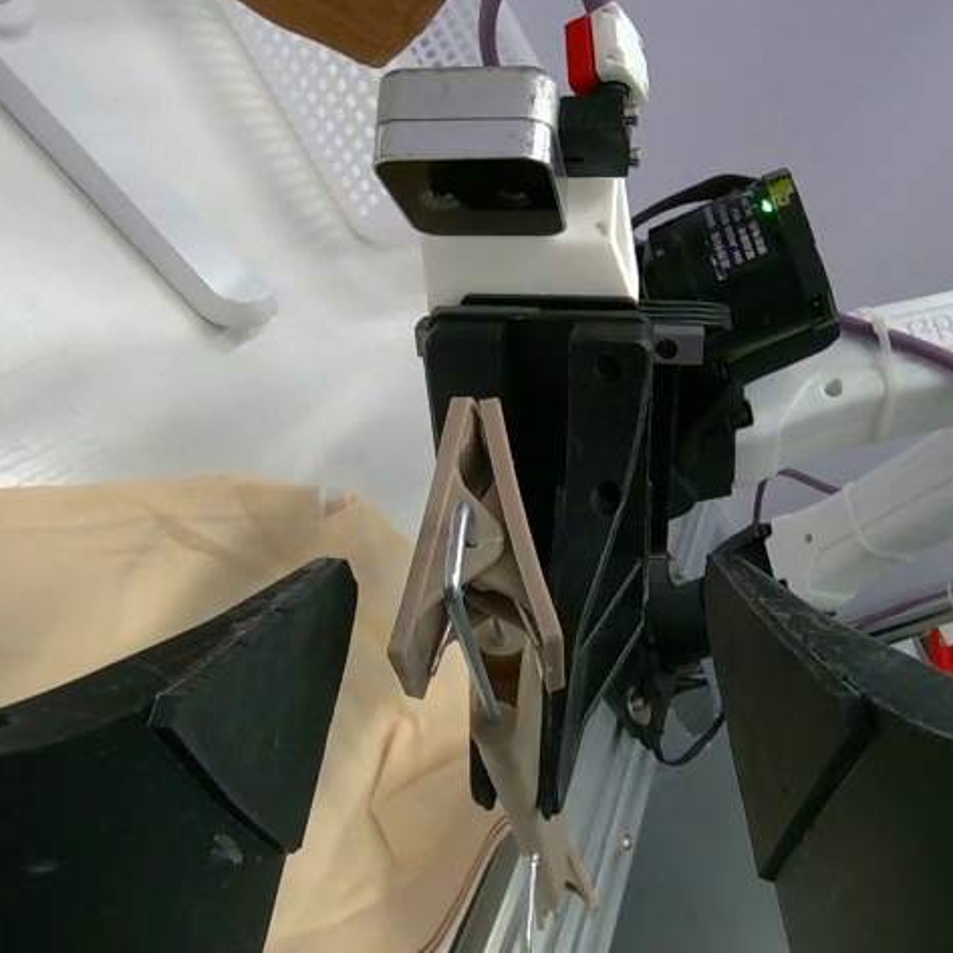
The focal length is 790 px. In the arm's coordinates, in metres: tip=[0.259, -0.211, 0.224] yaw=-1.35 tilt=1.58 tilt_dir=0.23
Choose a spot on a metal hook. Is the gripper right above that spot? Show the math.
Metal hook: pixel (460, 524)
Spot straight below the gripper: (23, 801)
Error right in the picture ≈ -0.021 m (measured parallel to the ground, though from here the point appears right of the landing spot)
Error up in the picture ≈ -0.003 m
Picture right, in the arm's axes = (cos(yaw), sin(yaw)) = (cos(-1.35), sin(-1.35)) = (0.219, -0.976)
Picture up, in the arm's axes = (-sin(yaw), cos(yaw)) = (0.976, 0.219)
Move = error right × picture right + error up × picture up = -0.021 × (0.219, -0.976) + (-0.003) × (0.976, 0.219) = (-0.008, 0.020) m
Goal = tip + move = (0.259, -0.211) + (-0.008, 0.020) = (0.251, -0.191) m
Length of the move = √((-0.008)² + 0.020²) = 0.022 m
Lined up (within 0.02 m)? 0.022 ≥ 0.02, so no
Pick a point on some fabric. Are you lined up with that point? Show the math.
Fabric: pixel (365, 25)
Spot straight below the gripper: (23, 801)
Error right in the picture ≈ -0.055 m (measured parallel to the ground, though from here the point appears right of the landing spot)
Error up in the picture ≈ 0.198 m
Picture right, in the arm's axes = (cos(yaw), sin(yaw)) = (cos(-1.35), sin(-1.35)) = (0.219, -0.976)
Picture up, in the arm's axes = (-sin(yaw), cos(yaw)) = (0.976, 0.219)
Move = error right × picture right + error up × picture up = -0.055 × (0.219, -0.976) + 0.198 × (0.976, 0.219) = (0.181, 0.097) m
Goal = tip + move = (0.259, -0.211) + (0.181, 0.097) = (0.440, -0.114) m
Length of the move = √(0.181² + 0.097²) = 0.205 m
Lined up (within 0.02 m)? 0.205 ≥ 0.02, so no
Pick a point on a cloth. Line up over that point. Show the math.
Cloth: pixel (39, 585)
Spot straight below the gripper: (23, 801)
Error right in the picture ≈ -0.025 m (measured parallel to the ground, though from here the point appears right of the landing spot)
Error up in the picture ≈ 0.070 m
Picture right, in the arm's axes = (cos(yaw), sin(yaw)) = (cos(-1.35), sin(-1.35)) = (0.219, -0.976)
Picture up, in the arm's axes = (-sin(yaw), cos(yaw)) = (0.976, 0.219)
Move = error right × picture right + error up × picture up = -0.025 × (0.219, -0.976) + 0.070 × (0.976, 0.219) = (0.063, 0.040) m
Goal = tip + move = (0.259, -0.211) + (0.063, 0.040) = (0.322, -0.171) m
Length of the move = √(0.063² + 0.040²) = 0.075 m
Lined up before the move (within 0.02 m)? 0.075 ≥ 0.02, so no
